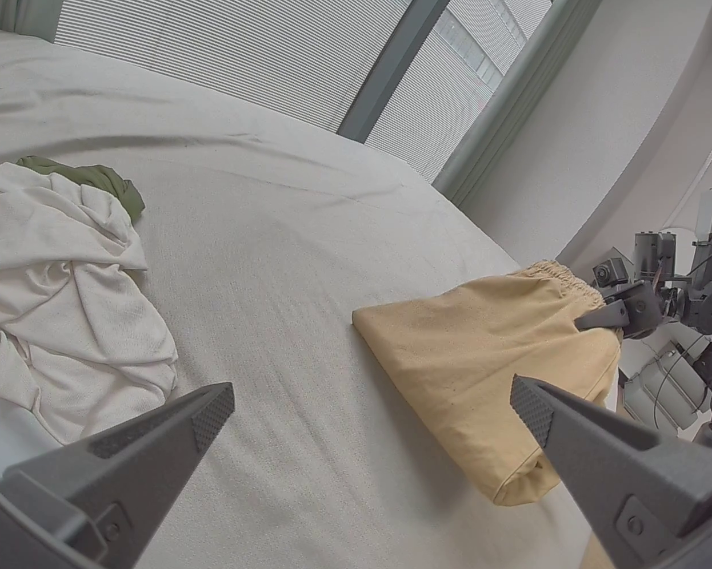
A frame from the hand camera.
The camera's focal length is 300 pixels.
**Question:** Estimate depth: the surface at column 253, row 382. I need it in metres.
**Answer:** ~0.256 metres

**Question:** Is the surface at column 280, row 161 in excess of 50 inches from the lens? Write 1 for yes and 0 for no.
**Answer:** 0

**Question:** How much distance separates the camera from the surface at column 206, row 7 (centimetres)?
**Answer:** ~69.7 centimetres

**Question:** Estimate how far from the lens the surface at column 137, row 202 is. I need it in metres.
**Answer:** ~0.289 metres

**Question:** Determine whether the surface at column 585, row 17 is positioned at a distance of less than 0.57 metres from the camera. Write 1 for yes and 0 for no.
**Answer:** 0

